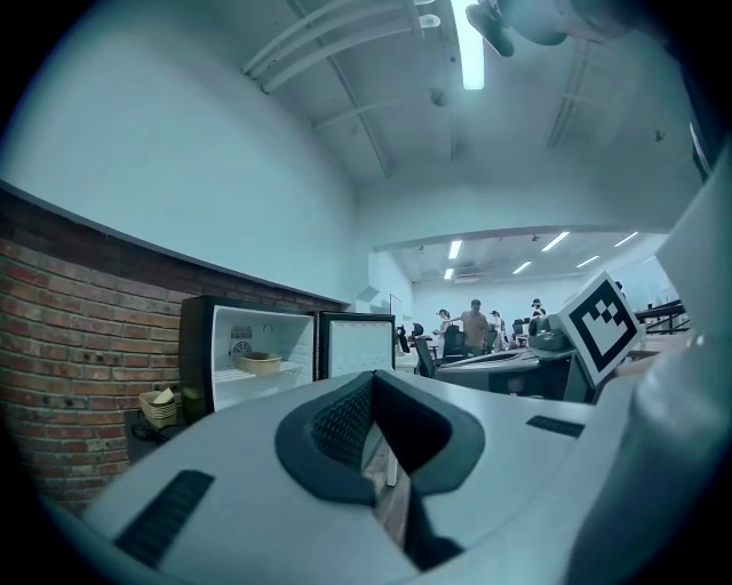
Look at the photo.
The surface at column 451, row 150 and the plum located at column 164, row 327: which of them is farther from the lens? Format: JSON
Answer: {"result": null}
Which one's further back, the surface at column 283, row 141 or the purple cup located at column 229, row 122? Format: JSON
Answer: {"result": null}
